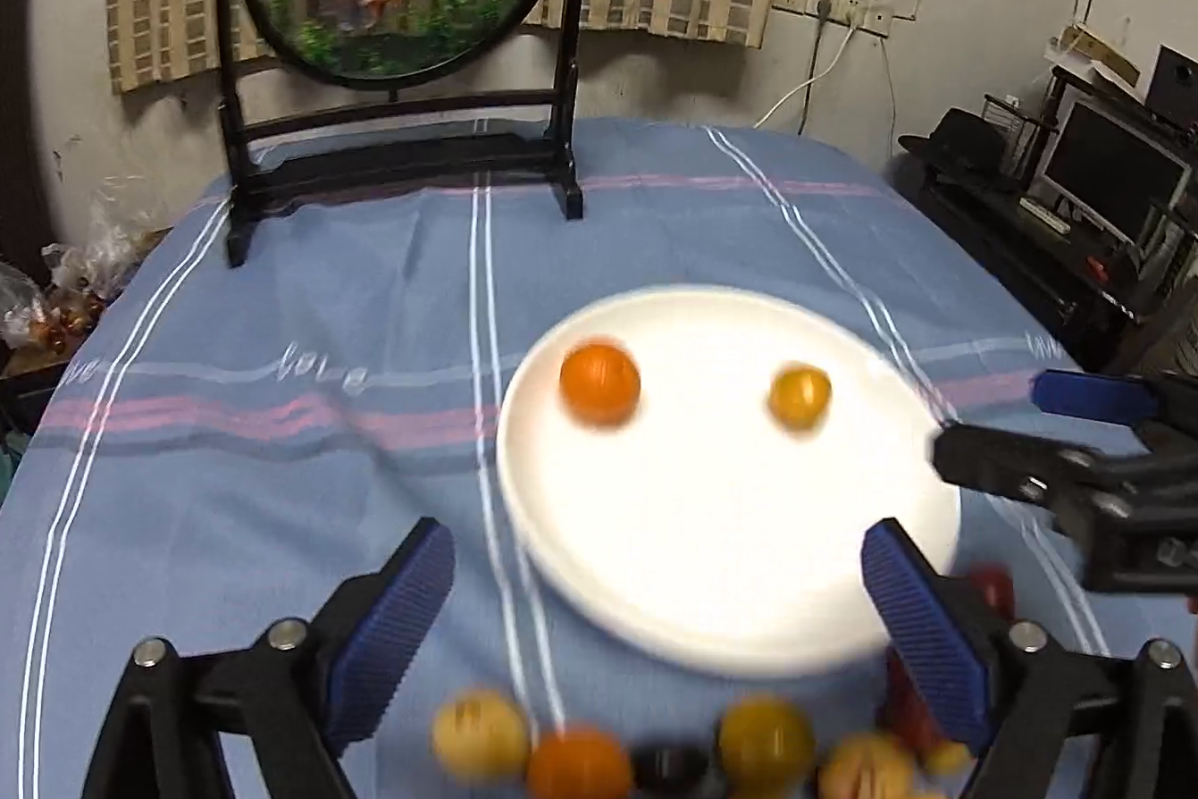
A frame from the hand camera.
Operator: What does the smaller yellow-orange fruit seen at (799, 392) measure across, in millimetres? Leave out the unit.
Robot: 36
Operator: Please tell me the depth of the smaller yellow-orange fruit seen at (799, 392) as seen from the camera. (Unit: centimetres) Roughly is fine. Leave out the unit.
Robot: 31
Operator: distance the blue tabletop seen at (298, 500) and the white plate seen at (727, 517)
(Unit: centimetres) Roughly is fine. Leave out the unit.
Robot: 22
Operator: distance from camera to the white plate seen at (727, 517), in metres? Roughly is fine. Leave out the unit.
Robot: 0.28
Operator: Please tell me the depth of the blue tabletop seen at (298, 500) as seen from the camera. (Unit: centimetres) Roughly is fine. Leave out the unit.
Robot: 23
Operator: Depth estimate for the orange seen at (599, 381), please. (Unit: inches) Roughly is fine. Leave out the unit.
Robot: 11
